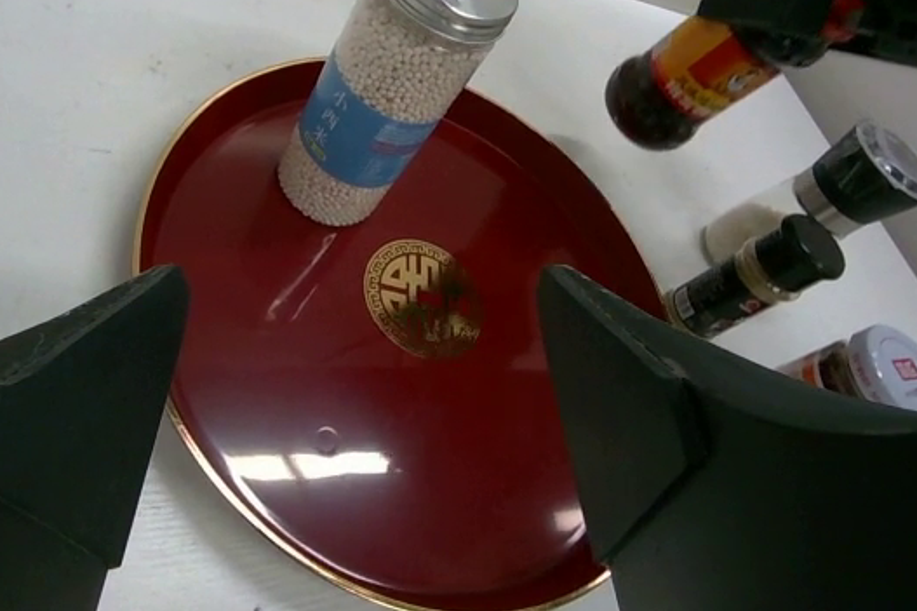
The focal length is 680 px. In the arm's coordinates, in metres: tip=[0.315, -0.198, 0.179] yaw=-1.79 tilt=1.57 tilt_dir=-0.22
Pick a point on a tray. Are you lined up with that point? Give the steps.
Tray: pixel (390, 453)
Spot straight below the gripper: (205, 471)
Gap right in the picture ≈ 0.085 m
Gap up in the picture ≈ 0.027 m
Picture right, in the arm's axes = (cos(yaw), sin(yaw)) = (cos(-1.79), sin(-1.79)) = (-0.217, -0.976)
Picture up, in the arm's axes = (-sin(yaw), cos(yaw)) = (0.976, -0.217)
Move = gap right × picture right + gap up × picture up = 0.085 × (-0.217, -0.976) + 0.027 × (0.976, -0.217) = (0.008, -0.089) m
Target = tip + move = (0.315, -0.198) + (0.008, -0.089) = (0.323, -0.287) m
Length of the move = √(0.008² + (-0.089)²) = 0.089 m
Lined up (within 0.02 m)? 0.089 ≥ 0.02, so no
